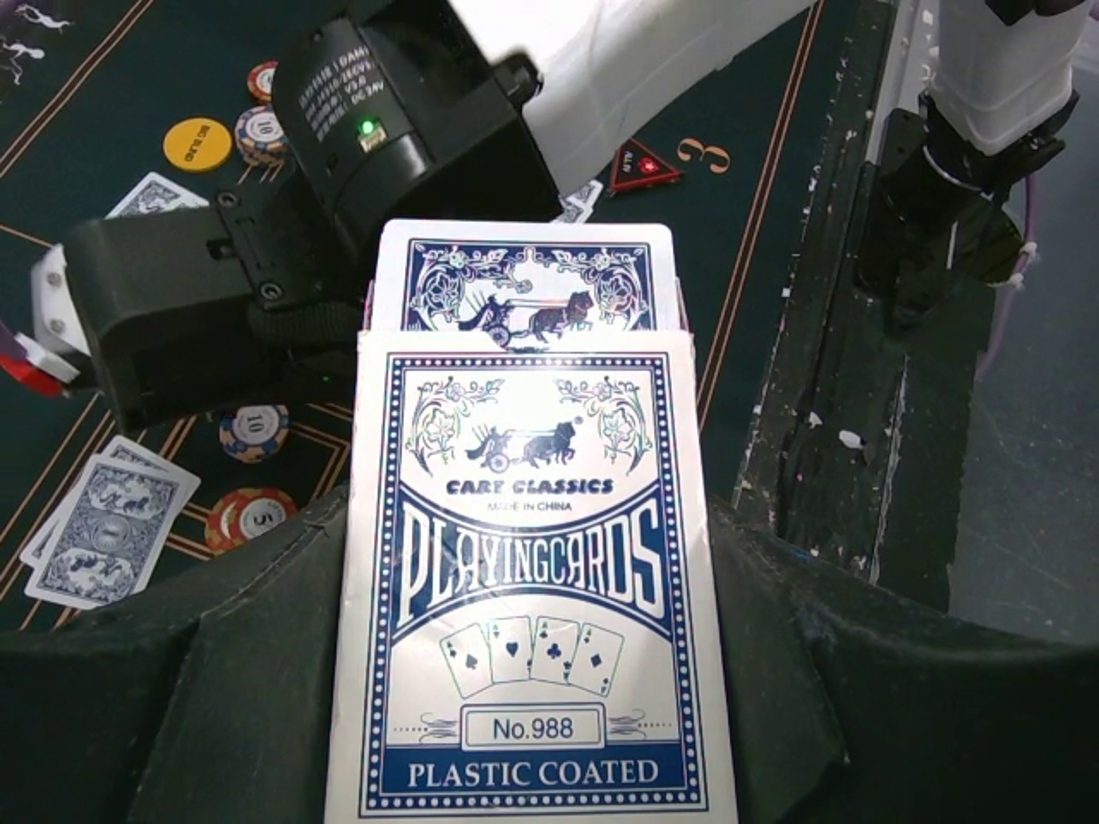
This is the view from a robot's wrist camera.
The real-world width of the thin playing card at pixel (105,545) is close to six centimetres.
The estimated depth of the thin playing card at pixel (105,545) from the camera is forty centimetres.
